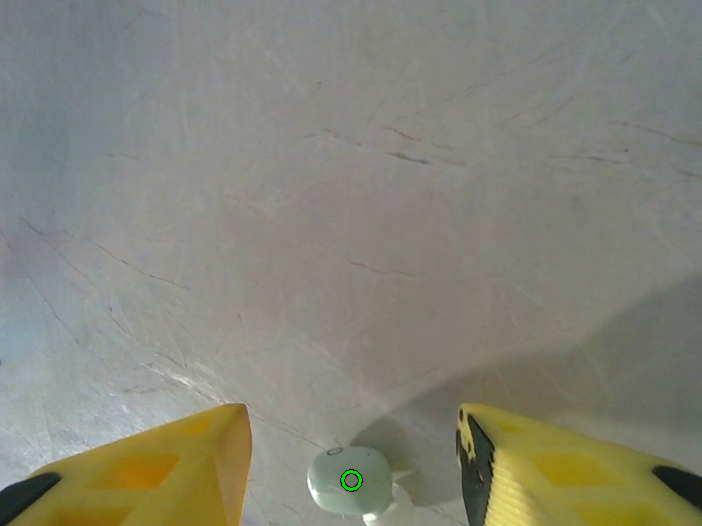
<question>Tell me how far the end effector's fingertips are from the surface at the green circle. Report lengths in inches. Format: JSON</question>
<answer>{"answer_in": 0.6}</answer>
